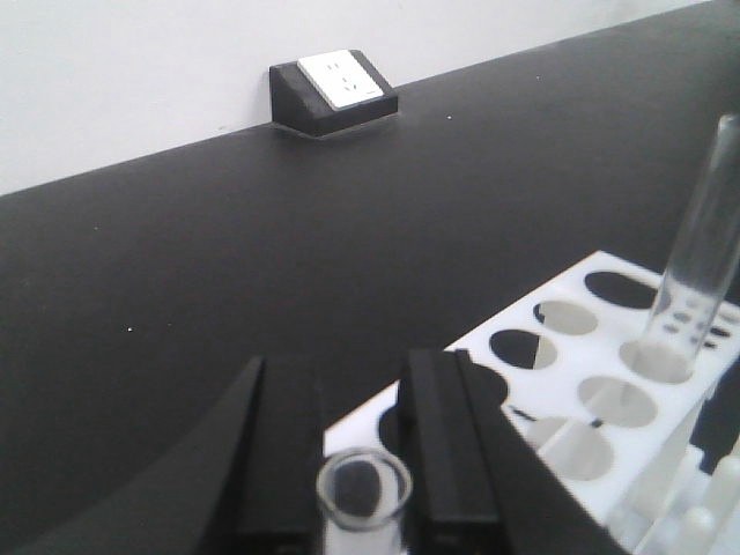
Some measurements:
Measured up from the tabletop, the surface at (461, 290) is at 0 inches.
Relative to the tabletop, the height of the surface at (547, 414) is 4 inches.
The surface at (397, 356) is 0 inches above the tabletop.
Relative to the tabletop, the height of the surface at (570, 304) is 4 inches.
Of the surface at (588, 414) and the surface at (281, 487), the surface at (281, 487) is higher.
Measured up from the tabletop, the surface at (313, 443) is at 6 inches.
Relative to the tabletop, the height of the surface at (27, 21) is 6 inches.
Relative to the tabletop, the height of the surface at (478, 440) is 6 inches.
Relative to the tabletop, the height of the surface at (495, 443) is 6 inches.
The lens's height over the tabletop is 9 inches.
